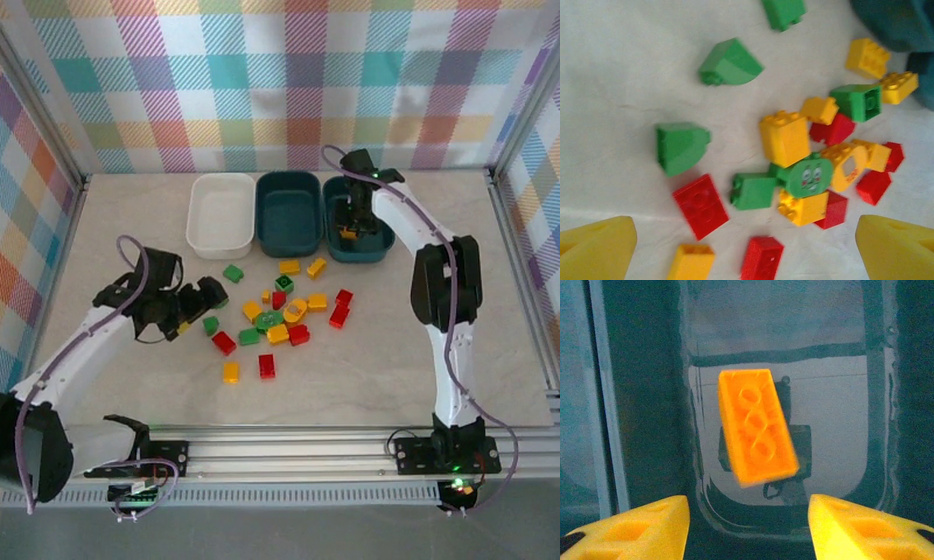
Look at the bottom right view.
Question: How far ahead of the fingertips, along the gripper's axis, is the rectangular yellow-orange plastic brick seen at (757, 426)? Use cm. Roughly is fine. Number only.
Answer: 4

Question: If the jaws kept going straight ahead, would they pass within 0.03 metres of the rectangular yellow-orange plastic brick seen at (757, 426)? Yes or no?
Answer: yes

